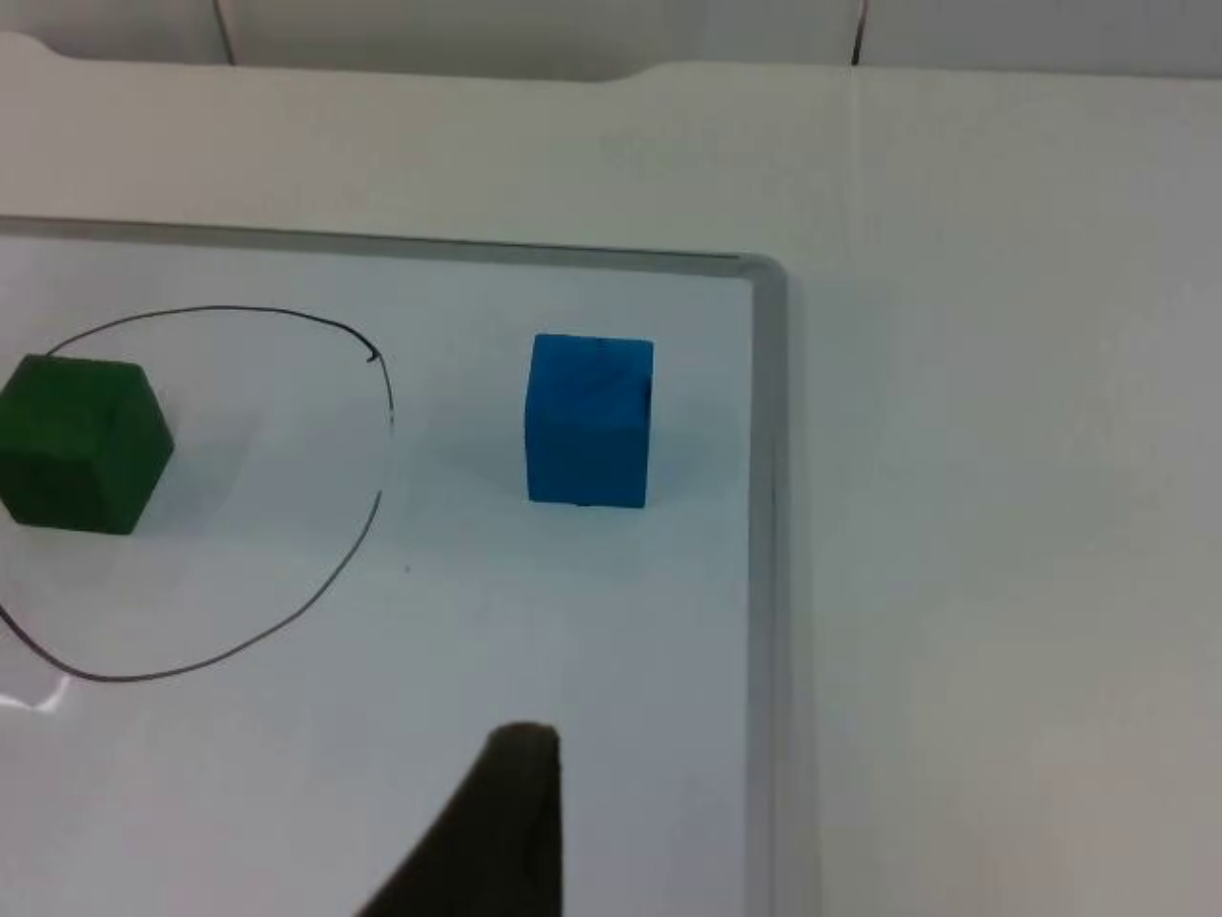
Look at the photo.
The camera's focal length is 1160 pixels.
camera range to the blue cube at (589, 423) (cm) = 44.2
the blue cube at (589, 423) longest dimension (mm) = 68
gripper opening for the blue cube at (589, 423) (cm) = 4.7
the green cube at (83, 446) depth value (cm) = 43.4
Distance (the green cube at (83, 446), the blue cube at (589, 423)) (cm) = 18.7
